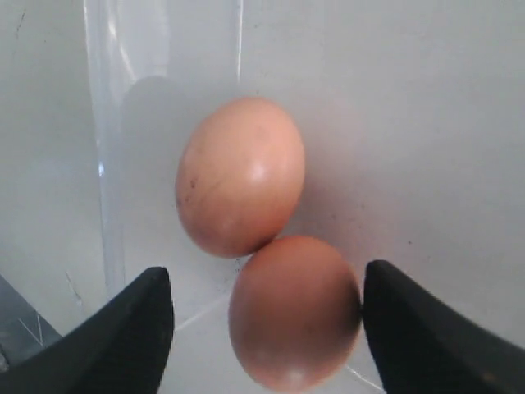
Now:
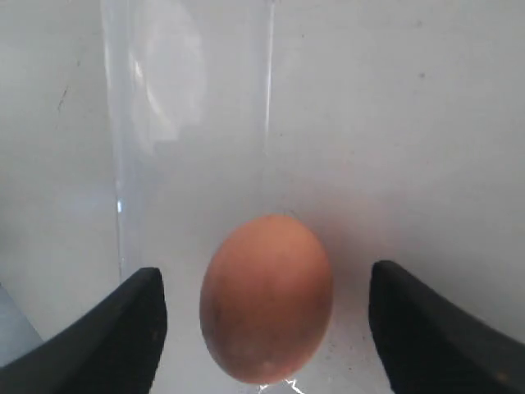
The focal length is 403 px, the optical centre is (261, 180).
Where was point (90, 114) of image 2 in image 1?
[53, 37]
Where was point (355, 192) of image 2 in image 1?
[329, 80]
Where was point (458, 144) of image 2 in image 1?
[427, 15]
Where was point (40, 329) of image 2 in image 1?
[11, 276]
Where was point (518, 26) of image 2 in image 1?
out of view
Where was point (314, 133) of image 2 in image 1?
[289, 24]
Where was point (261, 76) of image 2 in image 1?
out of view
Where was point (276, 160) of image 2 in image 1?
[252, 59]
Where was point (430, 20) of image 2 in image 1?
out of view
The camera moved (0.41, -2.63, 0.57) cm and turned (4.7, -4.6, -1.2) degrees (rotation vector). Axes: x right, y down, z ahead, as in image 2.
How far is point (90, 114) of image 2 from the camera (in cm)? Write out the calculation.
In image 1: (53, 37)
Lens distortion: small
Corrected for the turn = (53, 37) rotated by (-4.7, 4.6, 1.2) degrees = (99, 74)
Parallax in y = 74 - 114 = -40 px
Pixels from centre = 74 - 180 = -106 px
Depth = (focal length × move down - pixels from centre × move ahead) / parallax = (403 × (-2.63) - (-106) × 0.57) / (-40) = (-1059.89 - (-60.42)) / (-40) = -999.47 / (-40) = 25.0 cm
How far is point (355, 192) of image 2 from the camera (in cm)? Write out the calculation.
In image 1: (329, 80)
Lens distortion: small
Corrected for the turn = (329, 80) rotated by (-4.7, 4.6, 1.2) degrees = (363, 115)
Parallax in y = 115 - 192 = -77 px
Pixels from centre = 115 - 180 = -65 px
Depth = (focal length × move down - pixels from centre × move ahead) / parallax = (403 × (-2.63) - (-65) × 0.57) / (-77) = (-1059.89 - (-37.05)) / (-77) = -1022.84 / (-77) = 13.3 cm
